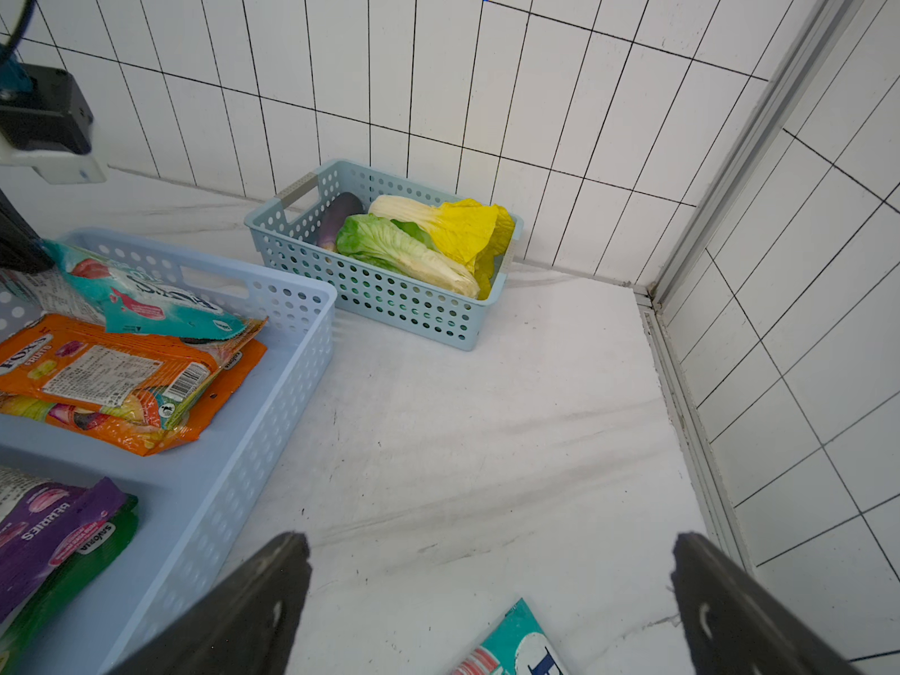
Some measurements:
- Is the basket at (391, 298) left or right of the robot hand? Tell me briefly.
- Left, as far as I can tell.
- How far in the gripper's pointing direction does the orange-edged bag at (143, 439) lie beyond the fingertips? Tell me briefly.
- About 6.8 inches along the axis.
- How much farther forward along the gripper's axis is the basket at (391, 298) than the fingertips? Tell me briefly.
- Something like 13.6 inches.
- gripper to the orange-edged bag at (143, 439): go left or go right? Answer in a sentence.
- The answer is left.
